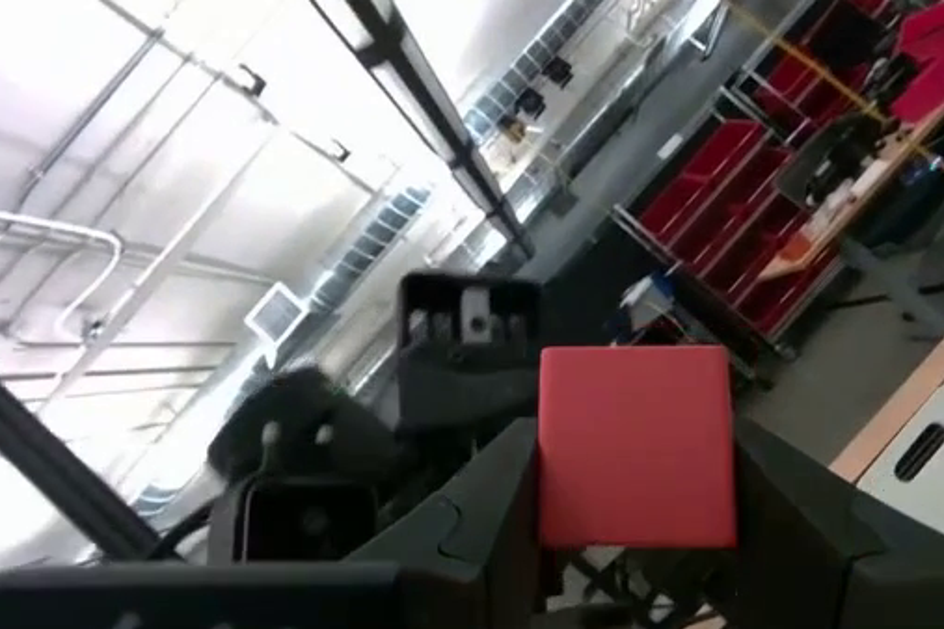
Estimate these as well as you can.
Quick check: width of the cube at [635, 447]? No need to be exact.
~3cm

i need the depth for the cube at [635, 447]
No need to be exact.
~9cm

